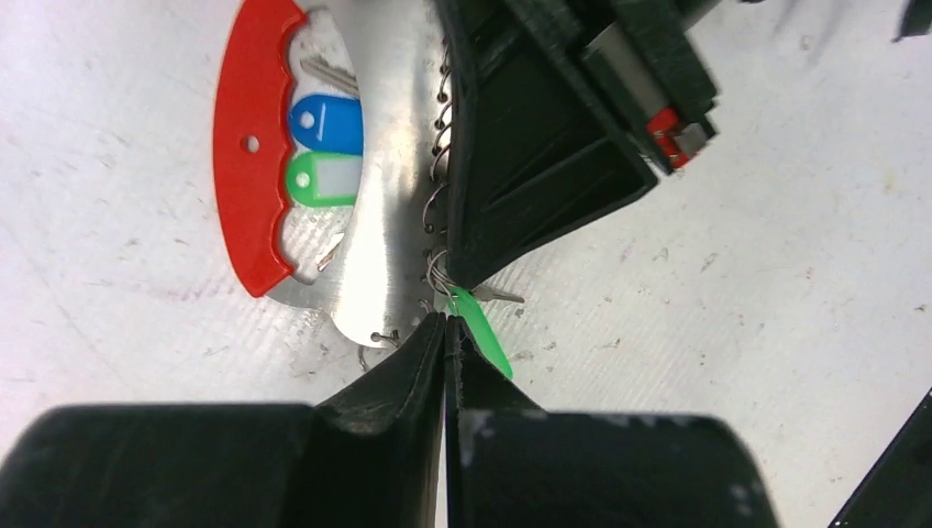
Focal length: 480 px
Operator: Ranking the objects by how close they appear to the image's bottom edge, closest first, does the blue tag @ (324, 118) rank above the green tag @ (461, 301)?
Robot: no
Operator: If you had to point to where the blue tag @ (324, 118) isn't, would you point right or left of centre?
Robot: right
